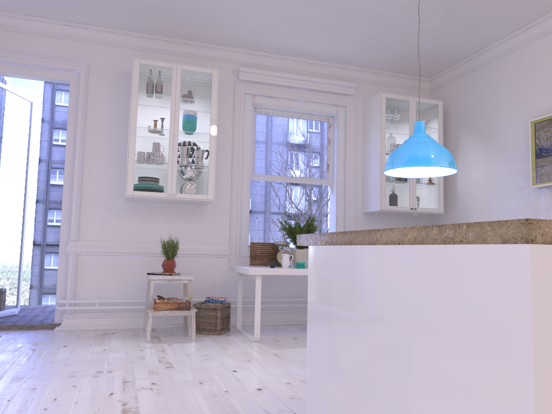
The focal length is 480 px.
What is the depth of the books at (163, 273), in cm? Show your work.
Edge pixels: (146, 273), (180, 274)
True size ≈ 31.0 cm
Size in the image = √((180 − 146)² + (274 − 273)²) = 34 px
Depth = focal length × true size ÷ size in the image = 480 × 31.0 ÷ 34 = 437.6 cm
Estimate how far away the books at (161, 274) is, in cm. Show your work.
Edge pixels: (146, 274), (180, 274)
True size ≈ 31.1 cm
Size in the image = 180 − 146 = 34 px
Depth = focal length × true size ÷ size in the image = 480 × 31.1 ÷ 34 = 439.1 cm
